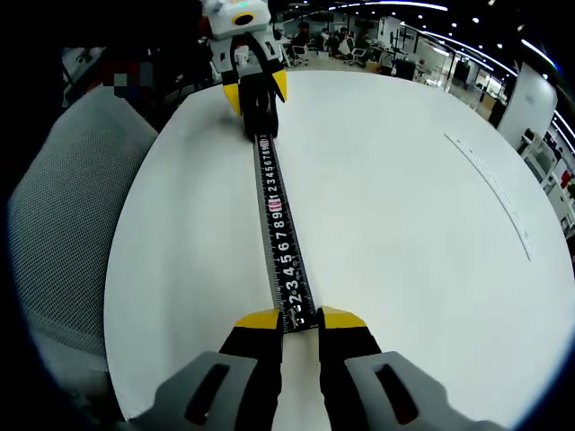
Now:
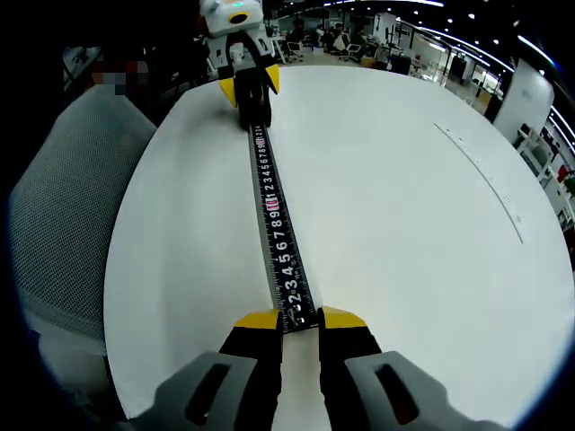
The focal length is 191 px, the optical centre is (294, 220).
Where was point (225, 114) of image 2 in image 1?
[228, 122]
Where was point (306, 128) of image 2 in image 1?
[313, 137]
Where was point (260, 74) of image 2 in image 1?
[266, 80]
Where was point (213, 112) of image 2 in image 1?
[216, 119]
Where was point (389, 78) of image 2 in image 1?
[395, 84]
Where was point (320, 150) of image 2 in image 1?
[327, 160]
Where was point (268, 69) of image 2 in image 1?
[275, 75]
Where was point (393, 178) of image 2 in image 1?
[402, 190]
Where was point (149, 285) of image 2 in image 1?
[150, 299]
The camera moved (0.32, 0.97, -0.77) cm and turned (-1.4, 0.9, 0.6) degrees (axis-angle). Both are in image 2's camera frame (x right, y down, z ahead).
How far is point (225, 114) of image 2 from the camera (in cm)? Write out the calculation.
Match in image 1: (228, 122)
Lens distortion: too large to triangulate
Depth by eye ~ 29.1 cm
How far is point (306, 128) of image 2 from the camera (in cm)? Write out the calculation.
Match in image 1: (313, 137)
Lens distortion: too large to triangulate
Depth by eye ~ 24.8 cm
